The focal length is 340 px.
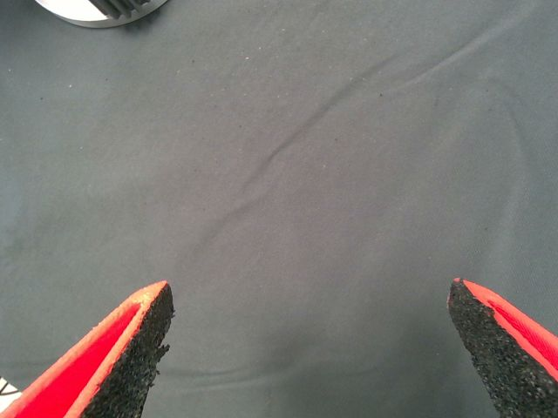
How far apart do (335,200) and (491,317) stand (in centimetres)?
11.8

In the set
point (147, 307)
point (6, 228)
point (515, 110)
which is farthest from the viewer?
point (6, 228)

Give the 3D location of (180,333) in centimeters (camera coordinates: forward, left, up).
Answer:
(19.9, 6.0, -7.0)

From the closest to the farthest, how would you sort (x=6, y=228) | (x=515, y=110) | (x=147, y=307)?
(x=147, y=307) < (x=515, y=110) < (x=6, y=228)

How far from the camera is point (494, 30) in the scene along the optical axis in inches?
7.30

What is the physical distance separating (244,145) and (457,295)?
0.464ft

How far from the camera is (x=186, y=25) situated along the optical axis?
0.207m

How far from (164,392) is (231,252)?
9.4 centimetres

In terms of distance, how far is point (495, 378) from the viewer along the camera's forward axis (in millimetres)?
79

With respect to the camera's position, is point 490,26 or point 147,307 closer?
point 147,307

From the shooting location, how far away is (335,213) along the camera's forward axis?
19.1 cm

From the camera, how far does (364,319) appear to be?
0.187m

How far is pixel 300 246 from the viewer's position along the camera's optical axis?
19.3 centimetres

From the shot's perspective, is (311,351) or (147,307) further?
(311,351)

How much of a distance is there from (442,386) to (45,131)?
0.283 m

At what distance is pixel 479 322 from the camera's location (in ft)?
0.278

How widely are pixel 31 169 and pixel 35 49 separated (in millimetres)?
80

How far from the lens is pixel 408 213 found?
0.613ft

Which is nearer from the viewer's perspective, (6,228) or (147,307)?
(147,307)

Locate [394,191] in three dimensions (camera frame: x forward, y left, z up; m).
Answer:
(0.188, -0.064, 0.014)

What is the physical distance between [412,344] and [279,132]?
0.462ft

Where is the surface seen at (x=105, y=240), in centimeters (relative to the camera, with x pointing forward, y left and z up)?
(20.7, 10.9, -1.6)

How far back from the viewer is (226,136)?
20.0cm
